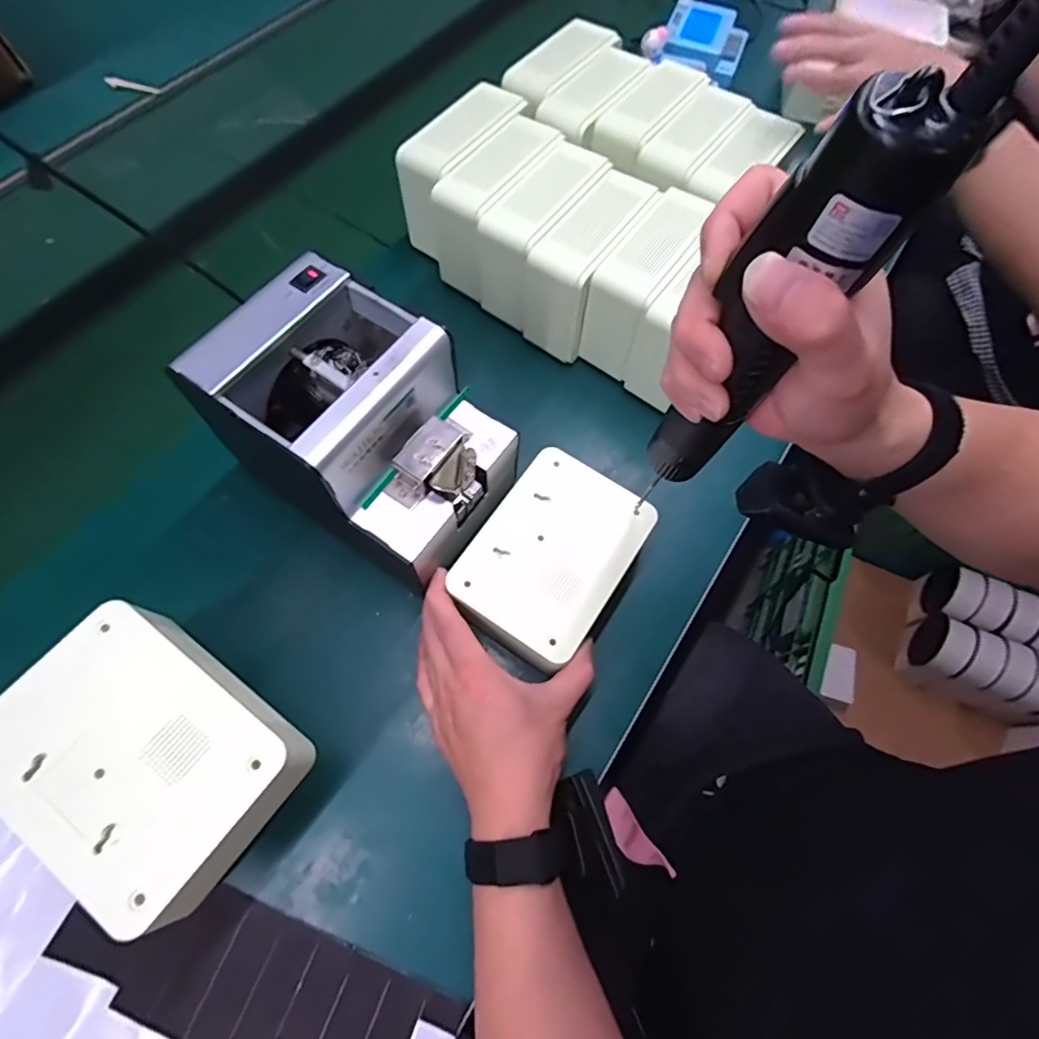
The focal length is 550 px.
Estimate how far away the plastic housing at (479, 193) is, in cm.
53.4
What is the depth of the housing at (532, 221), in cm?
51.7
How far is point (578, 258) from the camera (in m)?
0.475
